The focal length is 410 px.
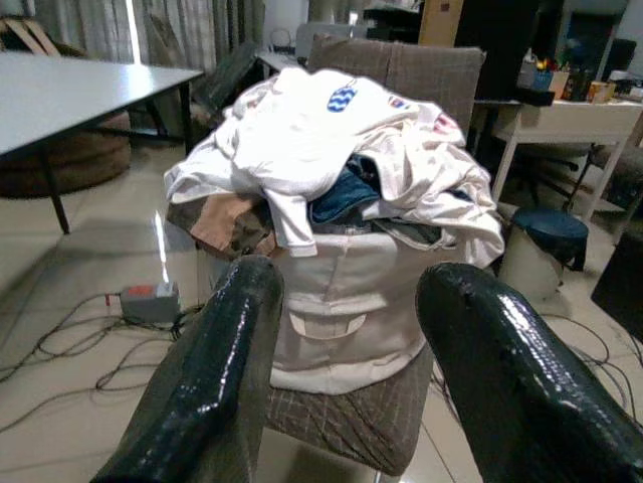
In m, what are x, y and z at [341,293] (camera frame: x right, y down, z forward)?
(0.023, 0.067, 0.488)

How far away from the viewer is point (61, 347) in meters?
1.141

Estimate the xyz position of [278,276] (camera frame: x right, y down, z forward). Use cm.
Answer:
(-1.0, 0.9, 9.7)

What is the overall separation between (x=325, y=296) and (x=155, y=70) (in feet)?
3.517

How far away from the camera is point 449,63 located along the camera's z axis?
31.73 inches

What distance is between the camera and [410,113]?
528 millimetres

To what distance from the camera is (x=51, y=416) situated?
0.962 metres

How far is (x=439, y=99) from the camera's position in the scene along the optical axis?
0.808 metres

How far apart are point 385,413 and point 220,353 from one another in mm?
552

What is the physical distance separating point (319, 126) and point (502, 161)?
113.3 cm

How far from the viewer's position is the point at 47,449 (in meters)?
0.892

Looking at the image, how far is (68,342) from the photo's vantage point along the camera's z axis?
1160mm

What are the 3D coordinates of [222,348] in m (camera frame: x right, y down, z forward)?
(-0.015, 0.017, 0.063)

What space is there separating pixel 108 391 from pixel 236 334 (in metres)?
1.170

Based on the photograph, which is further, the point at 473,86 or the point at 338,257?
the point at 473,86

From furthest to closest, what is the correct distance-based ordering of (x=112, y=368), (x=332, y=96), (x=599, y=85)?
(x=599, y=85)
(x=112, y=368)
(x=332, y=96)

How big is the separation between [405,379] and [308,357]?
0.549ft

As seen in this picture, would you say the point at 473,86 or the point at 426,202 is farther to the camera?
the point at 473,86

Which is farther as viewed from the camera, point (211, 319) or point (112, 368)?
point (112, 368)

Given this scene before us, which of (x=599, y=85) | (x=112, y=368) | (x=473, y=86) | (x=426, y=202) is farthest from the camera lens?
(x=599, y=85)

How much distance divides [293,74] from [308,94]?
0.135ft

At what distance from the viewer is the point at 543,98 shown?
4.119 ft

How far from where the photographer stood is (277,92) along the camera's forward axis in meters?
0.506
